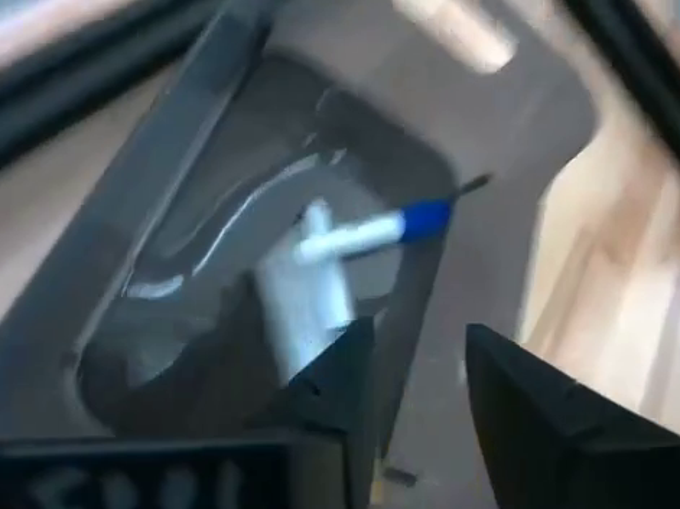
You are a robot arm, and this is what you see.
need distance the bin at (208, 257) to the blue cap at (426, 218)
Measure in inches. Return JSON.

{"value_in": 4.1}

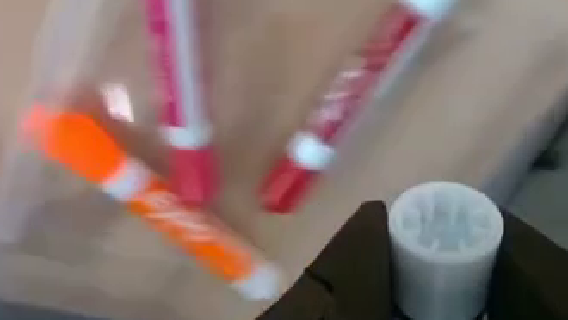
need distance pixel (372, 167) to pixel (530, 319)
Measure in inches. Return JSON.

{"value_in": 7.5}

